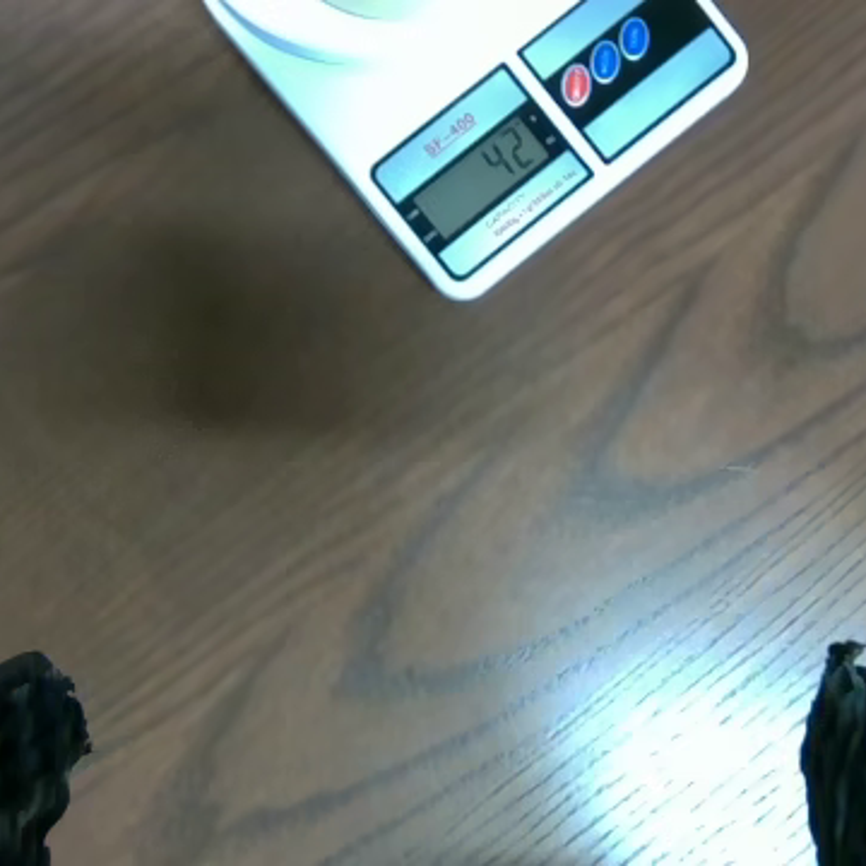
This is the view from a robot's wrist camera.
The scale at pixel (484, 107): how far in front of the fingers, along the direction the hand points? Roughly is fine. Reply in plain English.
That'd be 251 millimetres.
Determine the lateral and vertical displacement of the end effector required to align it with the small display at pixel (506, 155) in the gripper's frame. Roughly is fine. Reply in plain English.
Go 23 millimetres to the right and 37 millimetres up.
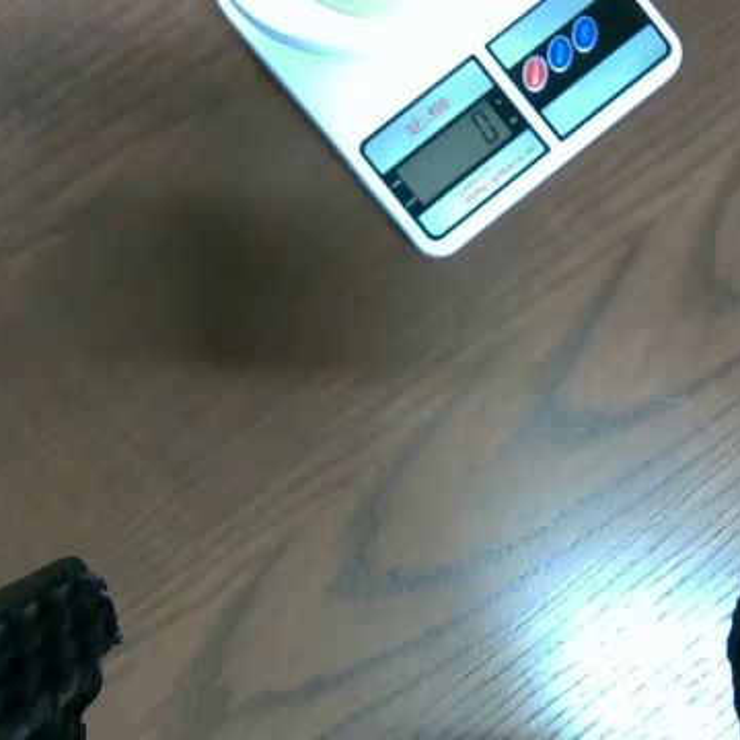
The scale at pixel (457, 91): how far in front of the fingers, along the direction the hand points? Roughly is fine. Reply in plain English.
That'd be 250 millimetres.
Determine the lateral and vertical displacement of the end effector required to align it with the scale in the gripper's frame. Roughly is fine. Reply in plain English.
Go 15 millimetres to the right and 53 millimetres up.
